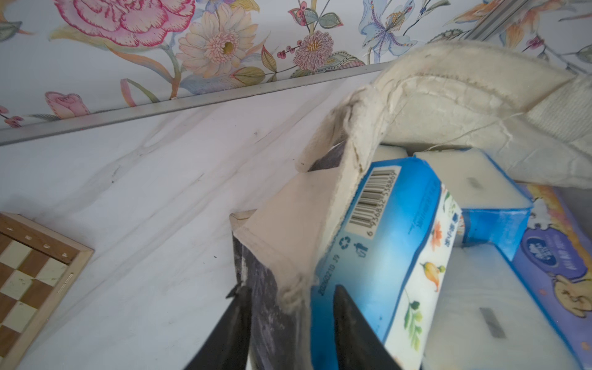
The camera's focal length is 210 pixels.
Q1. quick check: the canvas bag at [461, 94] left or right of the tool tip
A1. Right.

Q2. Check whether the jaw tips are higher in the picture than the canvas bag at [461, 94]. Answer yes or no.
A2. No.

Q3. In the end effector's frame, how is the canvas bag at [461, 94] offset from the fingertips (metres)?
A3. Right 0.125 m, up 0.072 m and forward 0.102 m.

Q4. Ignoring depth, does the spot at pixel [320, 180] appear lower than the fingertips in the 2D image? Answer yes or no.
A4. No.

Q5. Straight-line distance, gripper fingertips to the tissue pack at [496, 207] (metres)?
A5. 0.162 m.

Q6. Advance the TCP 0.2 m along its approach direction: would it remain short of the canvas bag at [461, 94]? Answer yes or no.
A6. No.

